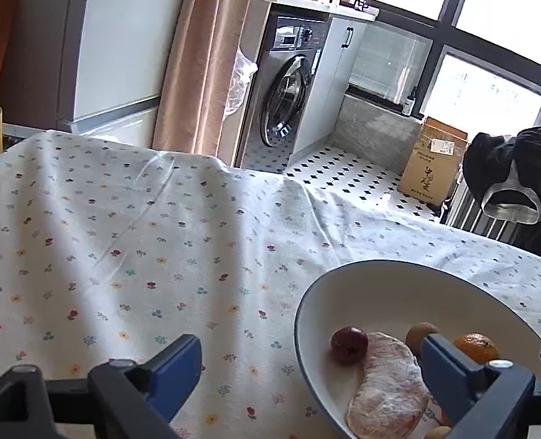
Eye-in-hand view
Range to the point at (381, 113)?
Approximately 2803 mm
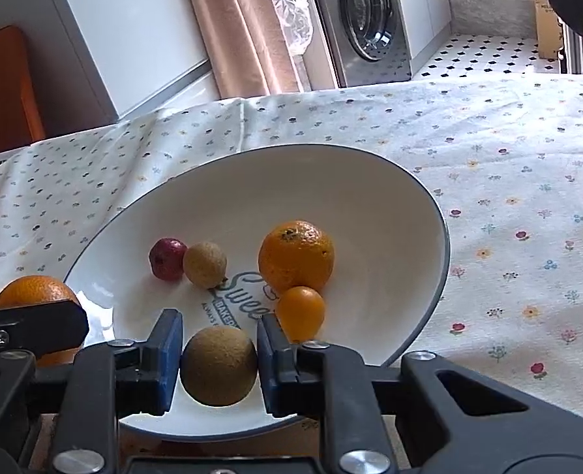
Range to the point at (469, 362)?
Approximately 205 mm
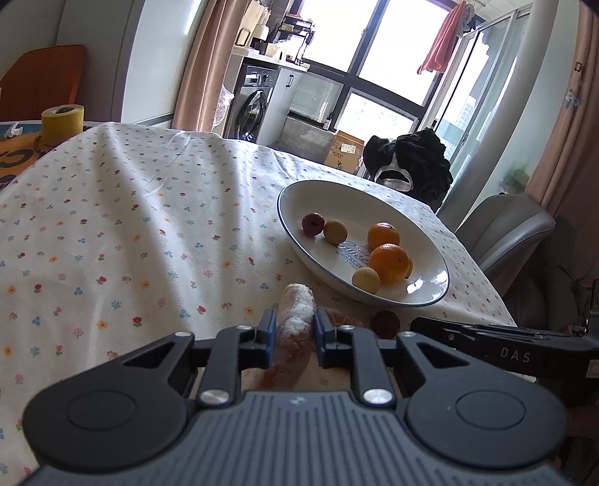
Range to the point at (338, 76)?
Approximately 2393 mm
